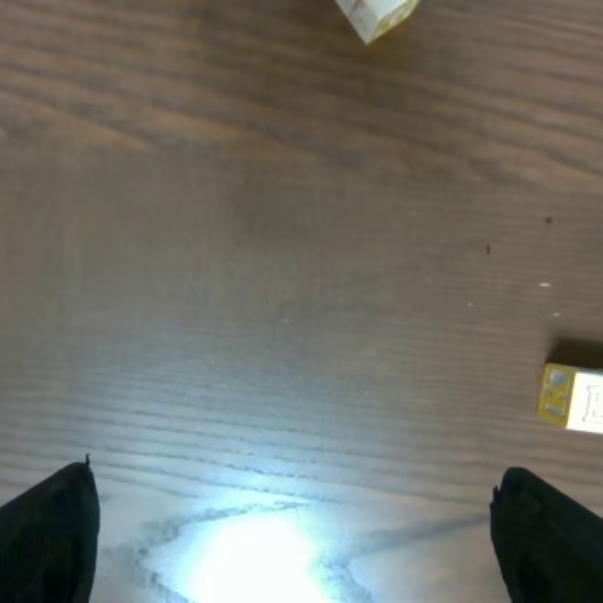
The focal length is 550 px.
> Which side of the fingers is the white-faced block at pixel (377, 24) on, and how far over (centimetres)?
I'd say 4.0 cm right.
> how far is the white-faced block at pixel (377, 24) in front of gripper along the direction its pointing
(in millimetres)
233 mm or so.
